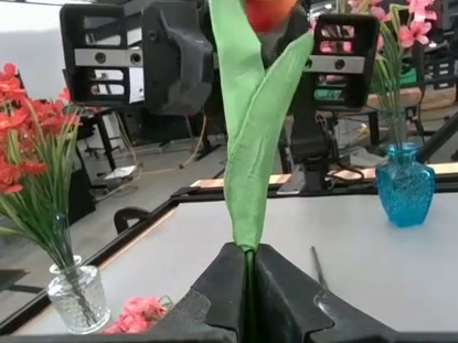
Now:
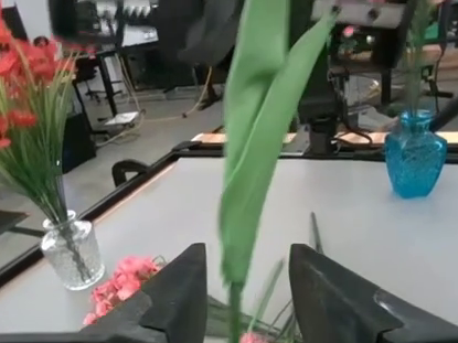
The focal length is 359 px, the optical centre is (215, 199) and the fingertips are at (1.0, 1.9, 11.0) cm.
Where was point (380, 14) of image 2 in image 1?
[345, 64]
